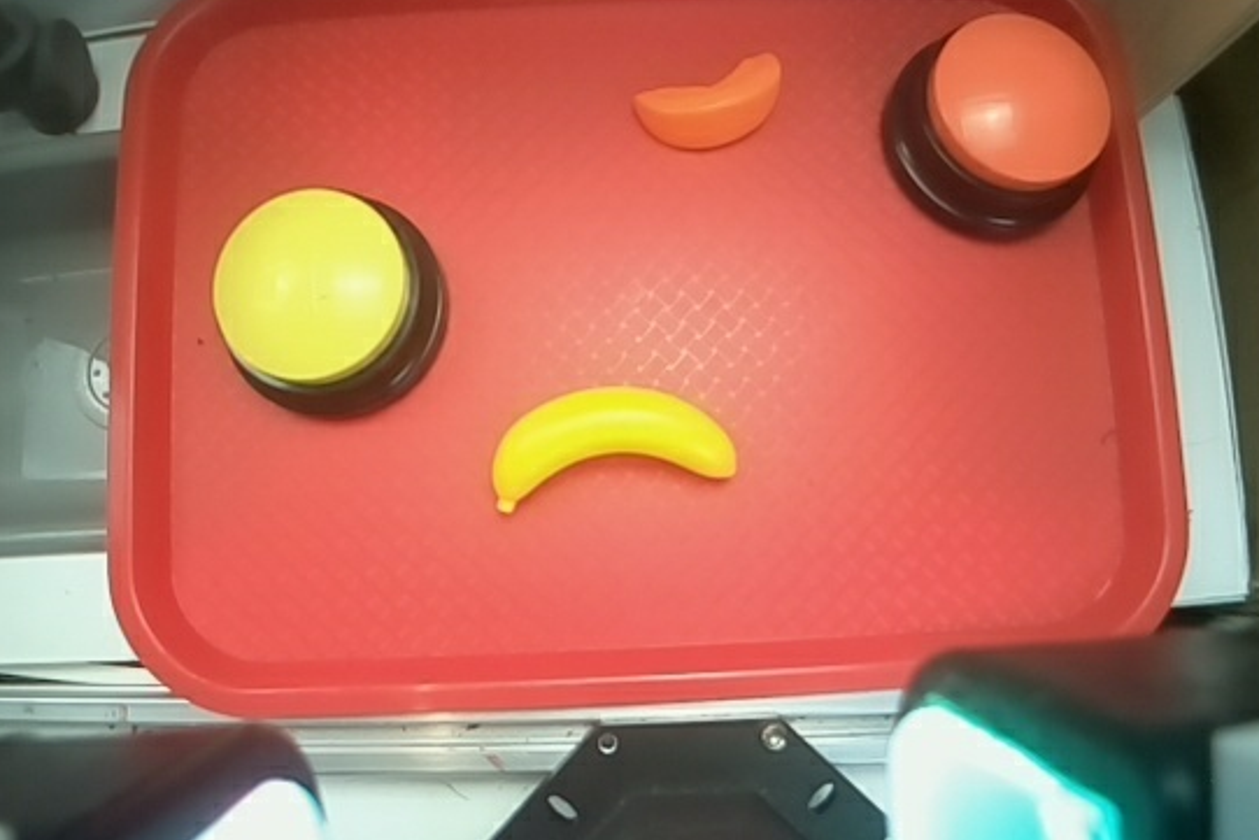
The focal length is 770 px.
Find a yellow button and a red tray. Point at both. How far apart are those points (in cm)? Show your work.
Yellow button: pixel (317, 287), depth ~ 27.5 cm
Red tray: pixel (941, 559), depth ~ 29.8 cm
Difference in the image plane ~ 25.5 cm
Depth difference = 29.8 - 27.5 = 2.3 cm
Total distance = sqrt(difference in the image plane**2 + depth difference**2) = sqrt(25.5**2 + 2.3**2) = 25.6 cm
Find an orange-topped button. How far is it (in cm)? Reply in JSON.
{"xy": [1018, 110], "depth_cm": 28.1}
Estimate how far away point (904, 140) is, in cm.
30.0
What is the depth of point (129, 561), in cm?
28.3
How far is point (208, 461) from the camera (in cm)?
30.0
